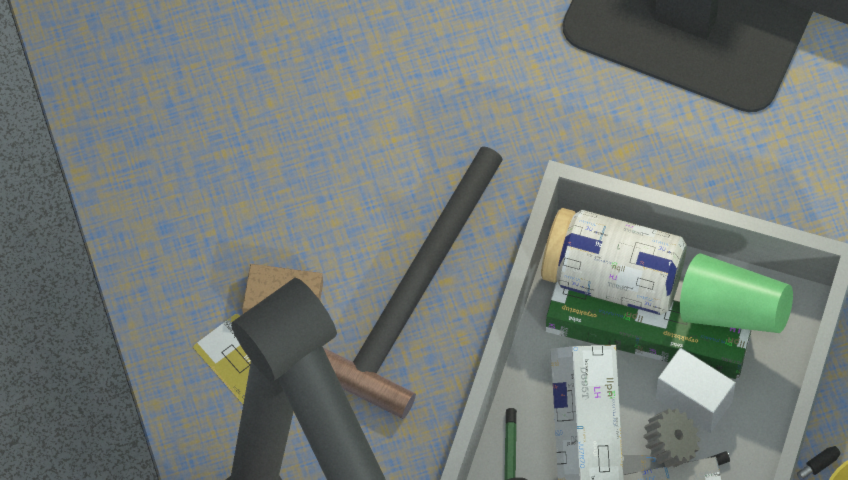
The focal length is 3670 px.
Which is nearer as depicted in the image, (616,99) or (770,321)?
(770,321)

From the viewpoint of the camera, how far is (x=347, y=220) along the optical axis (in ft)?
11.482

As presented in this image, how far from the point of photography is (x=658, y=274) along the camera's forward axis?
3349 mm

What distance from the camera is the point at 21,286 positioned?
174.00 inches

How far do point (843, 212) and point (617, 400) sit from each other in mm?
345

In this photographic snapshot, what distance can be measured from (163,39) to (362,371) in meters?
0.414

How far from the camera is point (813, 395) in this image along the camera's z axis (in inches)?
131.36

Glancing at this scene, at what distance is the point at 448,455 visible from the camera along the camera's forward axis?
3.397 m

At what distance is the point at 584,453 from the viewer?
3.278 meters

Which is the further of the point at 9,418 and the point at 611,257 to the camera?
the point at 9,418

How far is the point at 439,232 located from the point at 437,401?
16.4 cm

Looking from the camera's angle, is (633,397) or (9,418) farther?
(9,418)

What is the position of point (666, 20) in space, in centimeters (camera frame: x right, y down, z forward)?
(23.6, -21.3, 356.4)

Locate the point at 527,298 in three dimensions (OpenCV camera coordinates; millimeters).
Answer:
(98, 55, 3459)

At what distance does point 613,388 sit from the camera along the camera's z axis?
3298mm

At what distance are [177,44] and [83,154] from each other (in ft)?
0.484

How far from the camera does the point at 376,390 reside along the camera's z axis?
3398mm
